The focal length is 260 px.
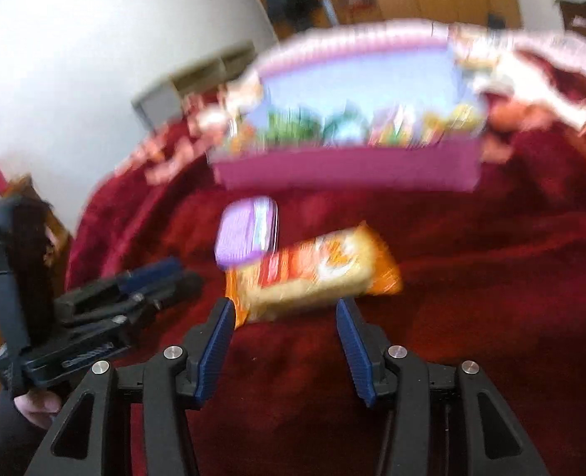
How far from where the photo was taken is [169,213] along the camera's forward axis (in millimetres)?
282

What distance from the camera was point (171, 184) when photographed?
30.2 centimetres

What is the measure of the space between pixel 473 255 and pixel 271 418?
0.456ft

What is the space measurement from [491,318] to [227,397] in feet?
0.465

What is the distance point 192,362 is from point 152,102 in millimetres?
1726

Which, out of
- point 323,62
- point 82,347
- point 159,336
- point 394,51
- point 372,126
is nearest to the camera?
point 82,347

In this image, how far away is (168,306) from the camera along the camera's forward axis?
0.487 ft

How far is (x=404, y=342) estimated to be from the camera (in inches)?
4.22

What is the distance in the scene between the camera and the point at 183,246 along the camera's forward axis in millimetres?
234

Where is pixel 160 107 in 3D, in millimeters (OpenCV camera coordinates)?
(-822, -818, 1303)

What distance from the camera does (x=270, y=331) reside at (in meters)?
0.139

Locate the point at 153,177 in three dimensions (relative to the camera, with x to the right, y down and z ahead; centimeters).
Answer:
(-26.3, -11.4, 42.5)

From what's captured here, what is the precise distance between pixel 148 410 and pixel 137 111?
72.66 inches

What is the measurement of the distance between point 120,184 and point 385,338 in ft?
1.610

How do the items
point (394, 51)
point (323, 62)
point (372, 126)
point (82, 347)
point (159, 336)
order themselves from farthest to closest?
point (323, 62)
point (394, 51)
point (372, 126)
point (159, 336)
point (82, 347)

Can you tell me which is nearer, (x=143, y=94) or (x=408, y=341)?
(x=408, y=341)

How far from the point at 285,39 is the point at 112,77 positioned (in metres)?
2.587

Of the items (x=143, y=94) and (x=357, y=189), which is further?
(x=143, y=94)

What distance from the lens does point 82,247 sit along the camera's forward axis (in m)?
0.318

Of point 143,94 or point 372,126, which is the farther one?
point 143,94

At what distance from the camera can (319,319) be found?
0.135m

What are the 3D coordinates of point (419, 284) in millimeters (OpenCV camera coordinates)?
(69, 25, 126)

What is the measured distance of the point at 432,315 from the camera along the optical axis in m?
0.111
